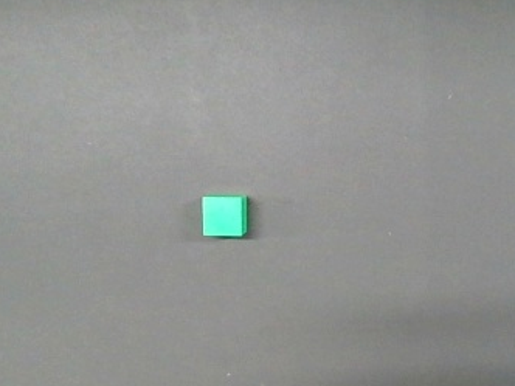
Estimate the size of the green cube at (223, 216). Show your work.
Actual size ≈ 4.3 cm
Edges: (202, 216), (247, 216)
Apparent size = 247 - 202 = 45 px
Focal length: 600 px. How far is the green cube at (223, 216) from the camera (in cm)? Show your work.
Depth = focal length · actual size / apparent size = 600 · 4.3 / 45 = 57.3 cm
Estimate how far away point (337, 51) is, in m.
0.549
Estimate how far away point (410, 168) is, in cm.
56.6
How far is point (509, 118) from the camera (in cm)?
55.7
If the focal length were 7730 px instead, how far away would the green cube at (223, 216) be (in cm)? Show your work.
Depth = focal length · actual size / apparent size = 7730 · 4.3 / 45 = 738.6 cm
